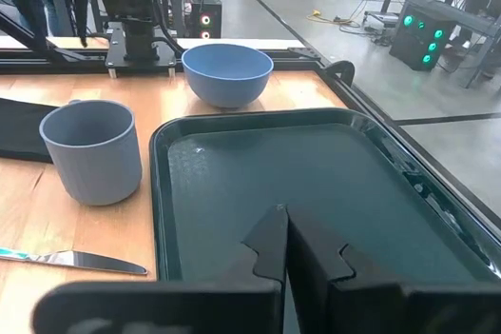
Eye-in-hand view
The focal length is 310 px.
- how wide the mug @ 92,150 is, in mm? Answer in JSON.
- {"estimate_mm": 82}
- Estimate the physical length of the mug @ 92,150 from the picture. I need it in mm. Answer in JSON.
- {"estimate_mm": 116}
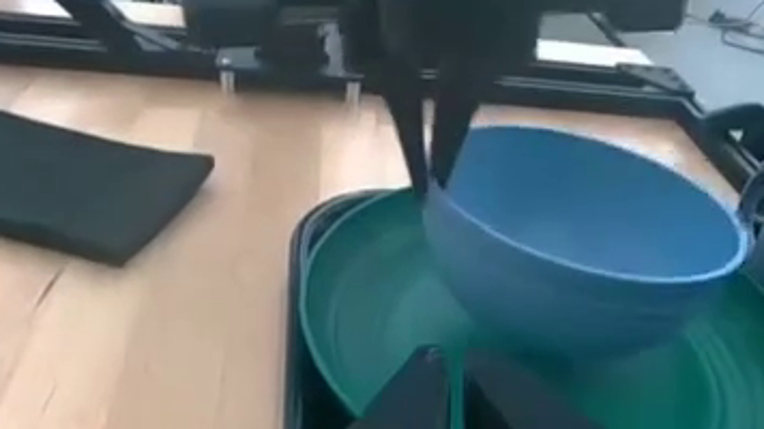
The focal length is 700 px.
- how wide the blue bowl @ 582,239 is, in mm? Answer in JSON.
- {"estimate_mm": 121}
